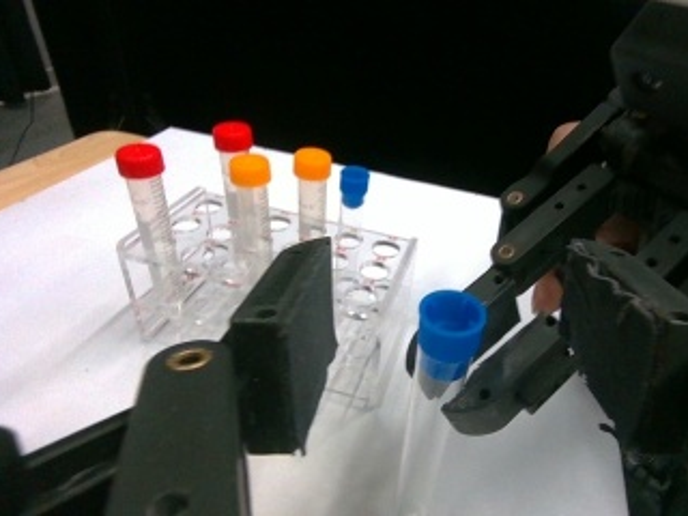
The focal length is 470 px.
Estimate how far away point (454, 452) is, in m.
0.256
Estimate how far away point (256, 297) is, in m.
0.079
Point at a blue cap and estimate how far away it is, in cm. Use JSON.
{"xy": [450, 327], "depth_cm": 11.8}
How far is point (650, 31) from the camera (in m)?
0.121
